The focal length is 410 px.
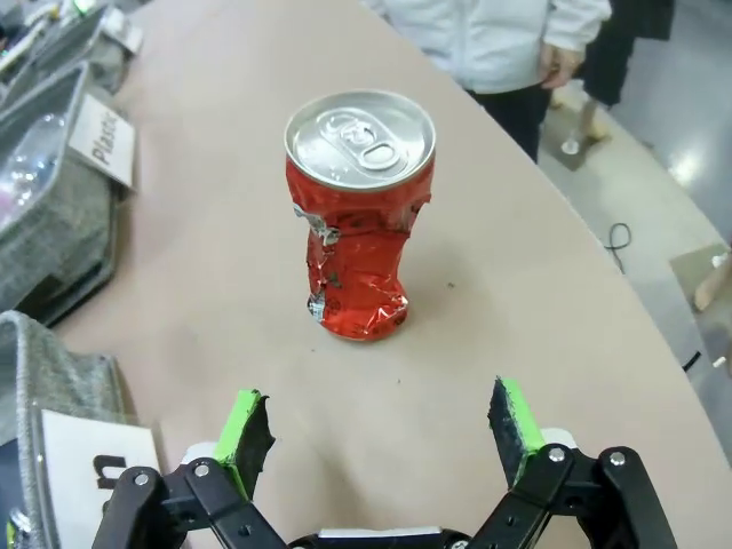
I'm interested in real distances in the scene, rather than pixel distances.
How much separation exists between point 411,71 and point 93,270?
320 mm

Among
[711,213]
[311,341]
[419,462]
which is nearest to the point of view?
[419,462]

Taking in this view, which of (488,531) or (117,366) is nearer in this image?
(488,531)

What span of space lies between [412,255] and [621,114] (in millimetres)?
1692

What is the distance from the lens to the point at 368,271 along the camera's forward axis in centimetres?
18.1

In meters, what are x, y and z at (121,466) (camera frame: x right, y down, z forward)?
(-0.135, 0.100, 0.186)

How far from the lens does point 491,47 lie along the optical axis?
0.579 metres

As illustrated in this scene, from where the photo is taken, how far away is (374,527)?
0.581 feet

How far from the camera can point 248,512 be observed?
0.258 feet

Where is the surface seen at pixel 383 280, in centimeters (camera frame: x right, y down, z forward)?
(0.8, -0.1, 19.0)

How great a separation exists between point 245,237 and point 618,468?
25.8 centimetres

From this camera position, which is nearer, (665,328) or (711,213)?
(665,328)

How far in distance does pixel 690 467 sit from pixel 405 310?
17.8cm

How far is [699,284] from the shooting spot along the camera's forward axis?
3.365ft

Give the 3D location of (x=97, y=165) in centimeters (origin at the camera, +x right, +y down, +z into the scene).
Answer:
(-22.6, -10.0, 28.8)

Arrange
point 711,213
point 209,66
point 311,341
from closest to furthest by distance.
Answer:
1. point 311,341
2. point 209,66
3. point 711,213

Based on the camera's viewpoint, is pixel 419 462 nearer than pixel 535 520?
No

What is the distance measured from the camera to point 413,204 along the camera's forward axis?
14.3 cm

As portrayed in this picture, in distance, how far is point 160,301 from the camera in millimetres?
269

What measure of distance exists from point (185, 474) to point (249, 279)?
7.10 inches

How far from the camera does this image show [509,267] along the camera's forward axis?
0.230 meters

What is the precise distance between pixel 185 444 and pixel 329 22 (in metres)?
0.452

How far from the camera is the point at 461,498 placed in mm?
177
